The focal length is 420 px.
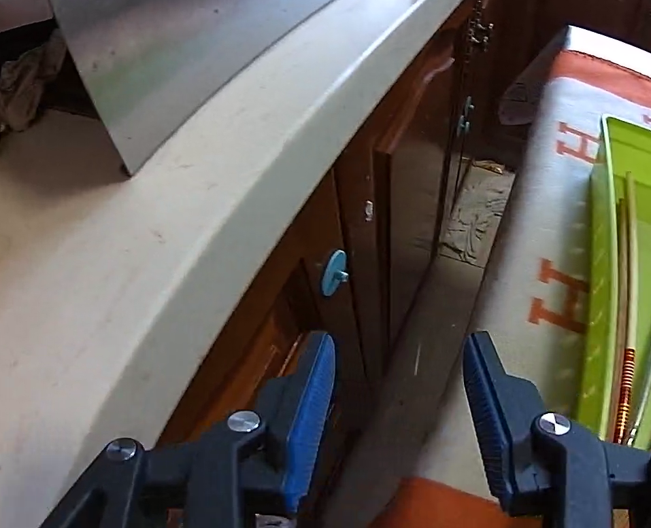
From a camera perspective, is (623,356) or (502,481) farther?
(623,356)

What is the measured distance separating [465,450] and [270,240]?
5.13 inches

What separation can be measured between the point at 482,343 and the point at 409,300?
652 millimetres

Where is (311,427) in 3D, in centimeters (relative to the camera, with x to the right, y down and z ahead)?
(-0.4, 3.7, 9.1)

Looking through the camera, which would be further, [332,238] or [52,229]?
[332,238]

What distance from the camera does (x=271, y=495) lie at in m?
0.068

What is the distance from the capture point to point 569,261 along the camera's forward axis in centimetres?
22.1

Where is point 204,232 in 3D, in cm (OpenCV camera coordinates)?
(-4.1, -1.0, 13.6)

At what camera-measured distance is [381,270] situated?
1.560 ft

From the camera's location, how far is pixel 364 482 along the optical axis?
696 millimetres

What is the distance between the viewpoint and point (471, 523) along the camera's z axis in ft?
0.505

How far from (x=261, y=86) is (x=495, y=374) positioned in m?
0.159

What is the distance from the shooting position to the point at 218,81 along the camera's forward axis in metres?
0.183

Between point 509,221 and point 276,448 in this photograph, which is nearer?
point 276,448

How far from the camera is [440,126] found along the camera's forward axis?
523mm

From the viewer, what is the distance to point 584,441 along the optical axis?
0.216ft

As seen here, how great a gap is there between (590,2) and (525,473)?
0.999 metres

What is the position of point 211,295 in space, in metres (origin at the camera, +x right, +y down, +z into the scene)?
(-0.040, 0.011, 0.145)

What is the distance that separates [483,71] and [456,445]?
0.689 m

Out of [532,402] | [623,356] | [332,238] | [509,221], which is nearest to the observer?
[532,402]

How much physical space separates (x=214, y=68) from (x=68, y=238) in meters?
0.100

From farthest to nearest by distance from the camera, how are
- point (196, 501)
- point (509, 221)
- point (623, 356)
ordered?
point (509, 221)
point (623, 356)
point (196, 501)

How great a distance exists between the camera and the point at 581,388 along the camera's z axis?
17.0 centimetres
